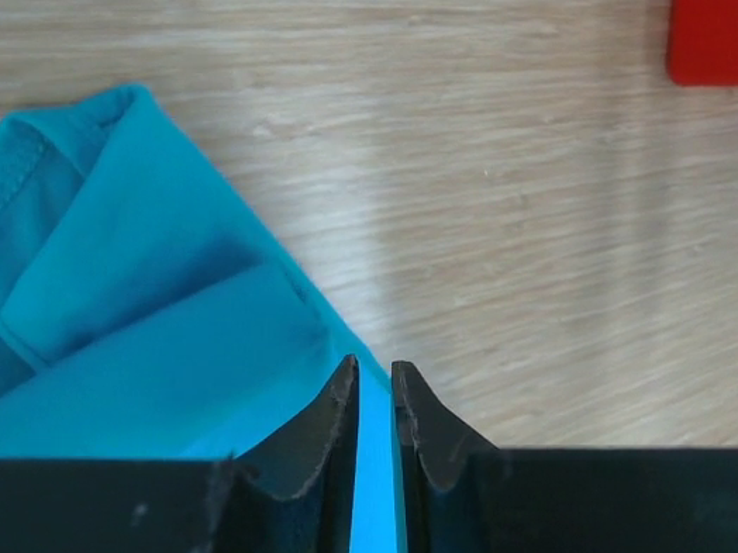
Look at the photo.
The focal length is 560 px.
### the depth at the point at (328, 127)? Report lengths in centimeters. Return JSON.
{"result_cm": 19.9}

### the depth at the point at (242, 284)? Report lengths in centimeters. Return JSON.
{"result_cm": 16.1}

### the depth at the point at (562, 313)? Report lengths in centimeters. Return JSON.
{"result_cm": 27.0}

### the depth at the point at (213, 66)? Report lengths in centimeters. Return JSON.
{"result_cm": 17.9}

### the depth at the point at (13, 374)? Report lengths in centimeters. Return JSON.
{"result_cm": 16.1}

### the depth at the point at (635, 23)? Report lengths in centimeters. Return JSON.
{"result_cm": 24.5}

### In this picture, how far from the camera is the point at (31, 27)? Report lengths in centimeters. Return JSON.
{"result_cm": 15.8}

